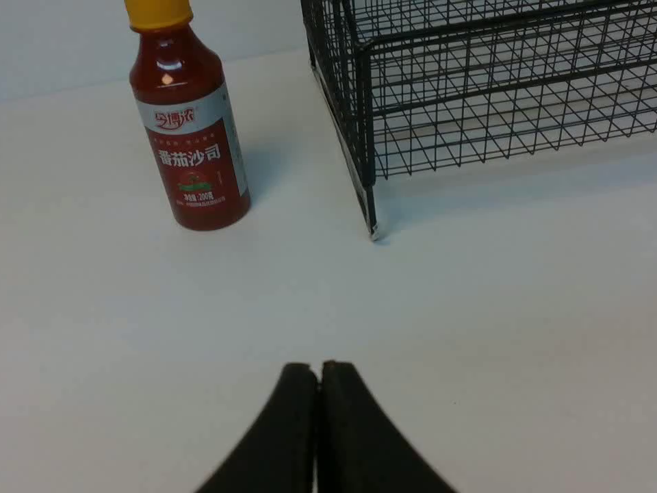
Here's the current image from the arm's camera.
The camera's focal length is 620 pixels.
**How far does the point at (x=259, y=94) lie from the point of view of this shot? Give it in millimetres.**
513 mm

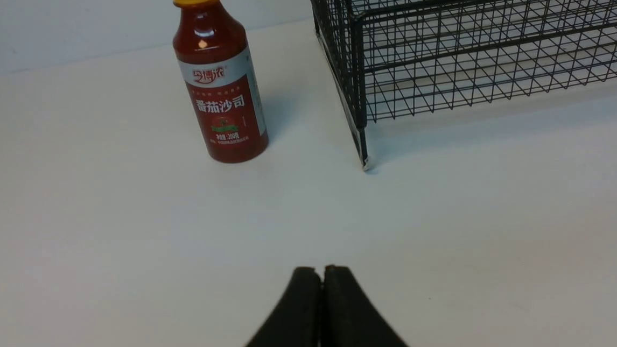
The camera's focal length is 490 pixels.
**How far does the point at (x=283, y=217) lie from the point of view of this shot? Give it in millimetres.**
340 mm

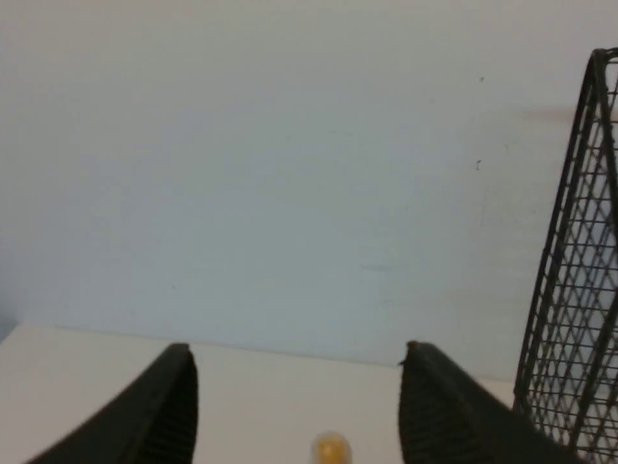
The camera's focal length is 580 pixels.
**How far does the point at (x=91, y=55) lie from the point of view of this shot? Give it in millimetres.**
337 mm

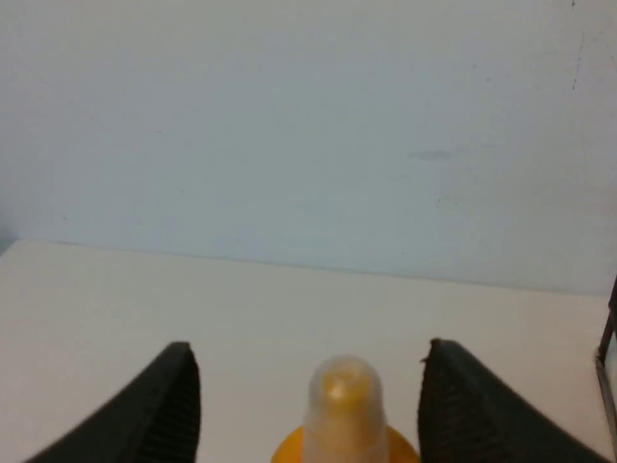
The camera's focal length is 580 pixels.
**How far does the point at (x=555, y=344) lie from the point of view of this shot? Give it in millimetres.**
322 mm

